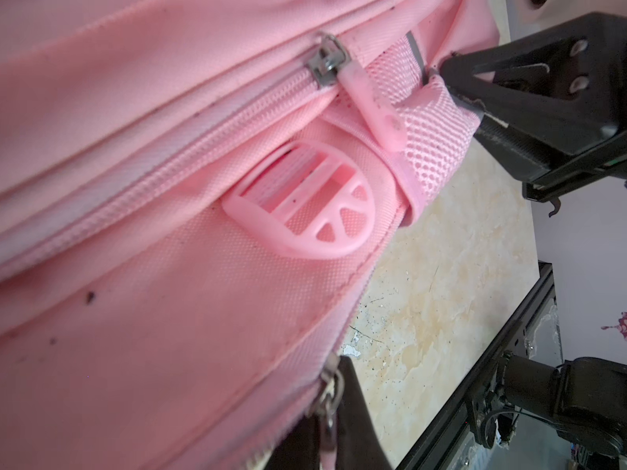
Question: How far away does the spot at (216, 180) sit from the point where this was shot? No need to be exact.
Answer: 3 inches

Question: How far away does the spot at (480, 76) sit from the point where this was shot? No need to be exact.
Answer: 5 inches

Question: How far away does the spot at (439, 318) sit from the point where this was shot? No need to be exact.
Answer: 12 inches

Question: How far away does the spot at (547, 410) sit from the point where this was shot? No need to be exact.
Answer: 13 inches

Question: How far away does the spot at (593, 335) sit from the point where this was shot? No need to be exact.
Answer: 21 inches

